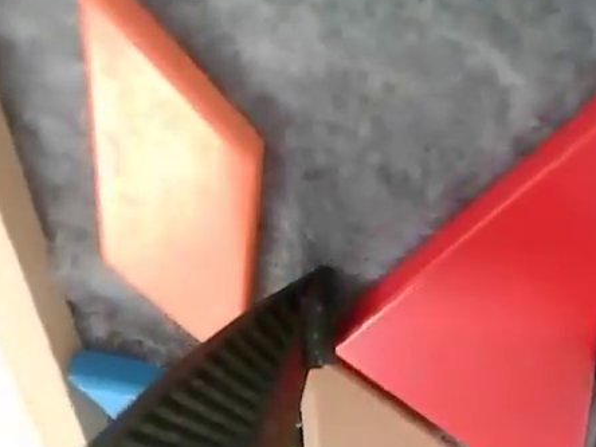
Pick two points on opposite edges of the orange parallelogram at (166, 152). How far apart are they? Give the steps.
Physical span ~ 2.7 cm
Edge pixels: (94, 159), (262, 144)
Span in pixels = sqrt((262 - 94)**2 + (159 - 144)**2) = 169 px
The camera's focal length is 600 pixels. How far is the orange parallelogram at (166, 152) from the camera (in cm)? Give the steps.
Depth = focal length * physical span / span in pixels = 600 * 2.7 / 169 = 9.6 cm
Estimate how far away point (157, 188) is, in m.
0.101
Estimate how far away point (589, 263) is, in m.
0.103
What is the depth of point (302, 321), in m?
0.108
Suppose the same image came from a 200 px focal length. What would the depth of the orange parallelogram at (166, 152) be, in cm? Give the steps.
Depth = focal length * physical span / span in pixels = 200 * 2.7 / 169 = 3.2 cm
